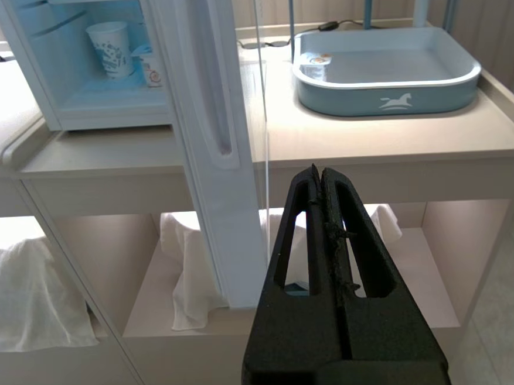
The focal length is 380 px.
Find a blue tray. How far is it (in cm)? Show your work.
Position in the image: (386, 95)
Opposite edges: (292, 75), (480, 68)
Apparent size = √((480 − 292)² + (75 − 68)²) = 188 px
Actual size ≈ 33.7 cm
Depth = focal length × actual size ÷ apparent size = 380 × 33.7 ÷ 188 = 68.1 cm
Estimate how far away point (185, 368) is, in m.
1.004
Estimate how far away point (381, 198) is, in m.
0.630
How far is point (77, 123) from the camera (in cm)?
65.9
